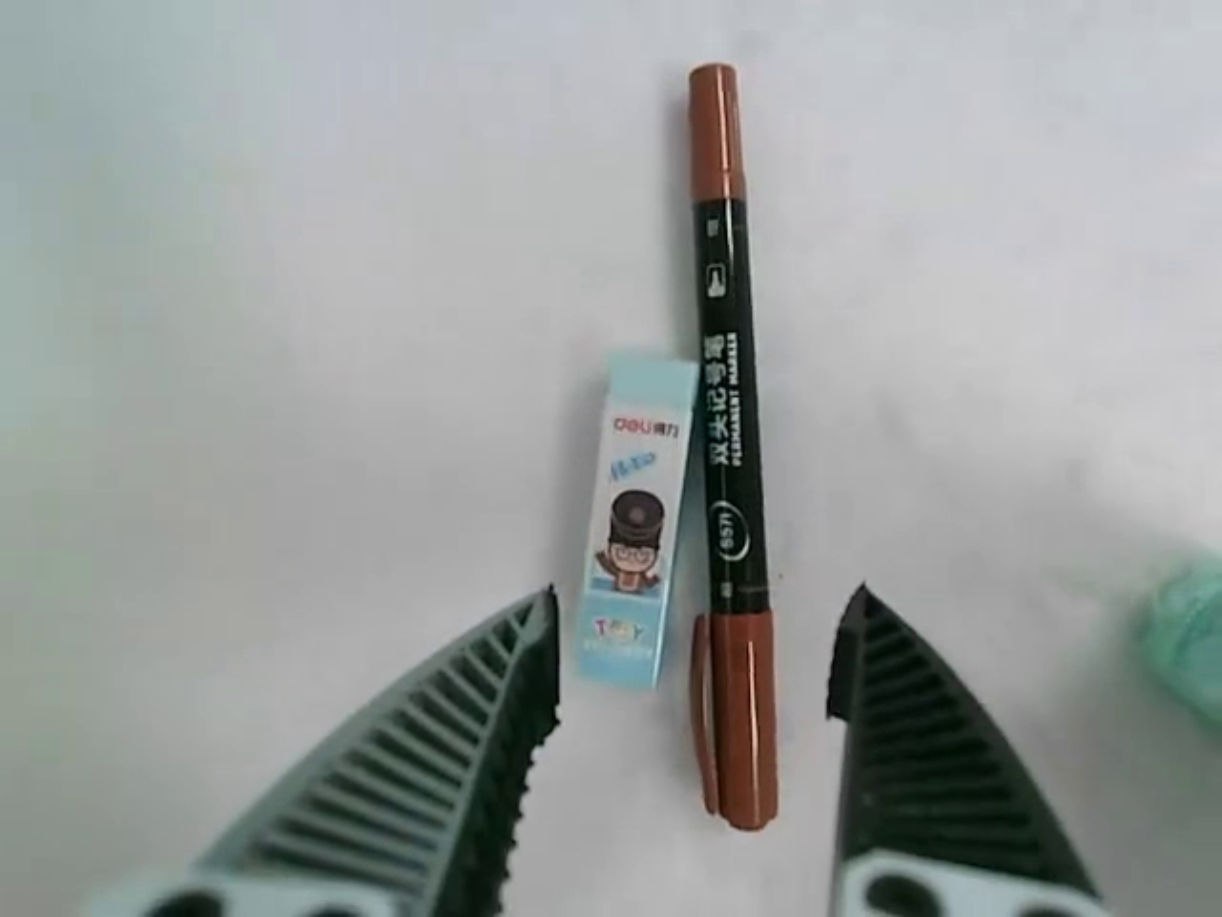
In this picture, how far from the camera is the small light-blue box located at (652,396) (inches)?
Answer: 6.3 inches
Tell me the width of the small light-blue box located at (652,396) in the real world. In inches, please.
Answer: 0.6 inches
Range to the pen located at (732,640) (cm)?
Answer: 16.3 centimeters
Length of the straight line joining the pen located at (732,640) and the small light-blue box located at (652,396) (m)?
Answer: 0.049 meters
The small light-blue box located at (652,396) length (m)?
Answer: 0.061 meters
